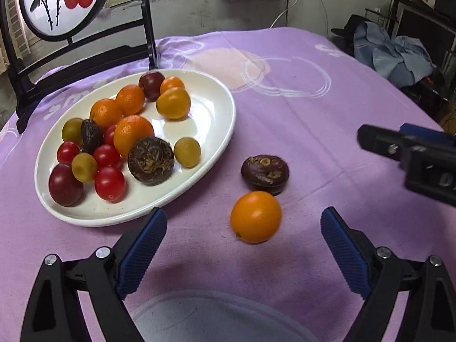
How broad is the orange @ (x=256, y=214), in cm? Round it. 4 centimetres.
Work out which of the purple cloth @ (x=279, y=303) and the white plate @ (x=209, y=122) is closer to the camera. The purple cloth.
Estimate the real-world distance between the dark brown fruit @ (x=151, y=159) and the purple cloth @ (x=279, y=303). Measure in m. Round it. 0.15 metres.
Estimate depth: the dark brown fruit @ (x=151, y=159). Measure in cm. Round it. 17 centimetres.
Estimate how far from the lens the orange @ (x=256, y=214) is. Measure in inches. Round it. 5 inches.
